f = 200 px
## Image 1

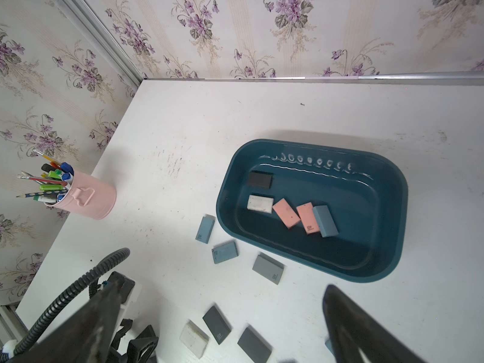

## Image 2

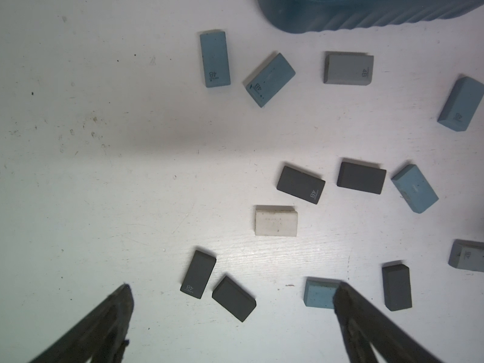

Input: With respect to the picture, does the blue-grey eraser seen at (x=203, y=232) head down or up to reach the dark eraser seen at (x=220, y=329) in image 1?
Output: Down
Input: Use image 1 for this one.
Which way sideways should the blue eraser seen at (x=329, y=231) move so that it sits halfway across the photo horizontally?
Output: Left
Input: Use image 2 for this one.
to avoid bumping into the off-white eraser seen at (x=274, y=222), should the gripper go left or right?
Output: Left
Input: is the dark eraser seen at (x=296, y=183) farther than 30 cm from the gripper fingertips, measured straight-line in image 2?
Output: No
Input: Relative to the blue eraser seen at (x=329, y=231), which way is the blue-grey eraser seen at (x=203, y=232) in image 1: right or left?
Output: Left
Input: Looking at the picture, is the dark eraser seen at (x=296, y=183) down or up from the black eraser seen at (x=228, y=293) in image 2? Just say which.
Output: Up
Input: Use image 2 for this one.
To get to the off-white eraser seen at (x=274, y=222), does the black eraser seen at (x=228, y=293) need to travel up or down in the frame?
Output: Up
